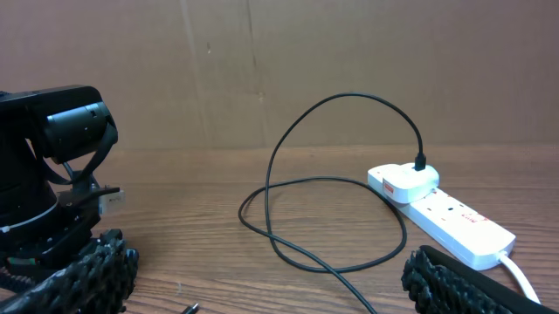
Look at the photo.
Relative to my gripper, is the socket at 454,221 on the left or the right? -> Right.
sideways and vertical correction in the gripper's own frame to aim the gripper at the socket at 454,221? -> Right 20.7 centimeters, down 13.6 centimeters.
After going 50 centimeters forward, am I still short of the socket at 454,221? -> No.
